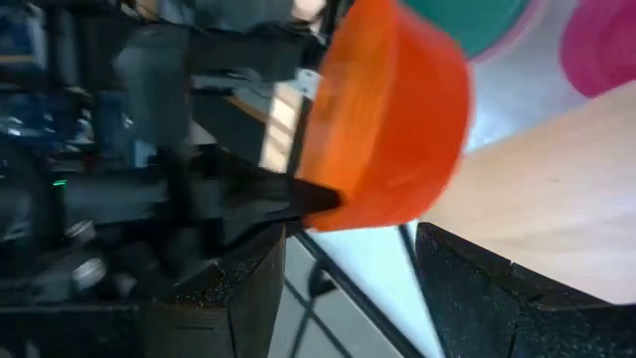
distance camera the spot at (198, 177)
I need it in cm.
15.3 centimetres
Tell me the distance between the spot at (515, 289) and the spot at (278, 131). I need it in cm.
70.2 centimetres
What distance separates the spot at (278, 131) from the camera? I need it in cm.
73.8 centimetres
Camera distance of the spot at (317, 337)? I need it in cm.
214.1 centimetres
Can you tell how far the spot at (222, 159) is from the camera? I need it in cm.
16.5 centimetres
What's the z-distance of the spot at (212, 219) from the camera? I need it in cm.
15.9 centimetres
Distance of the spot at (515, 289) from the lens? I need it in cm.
6.2 centimetres
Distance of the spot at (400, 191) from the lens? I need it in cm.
17.4 centimetres
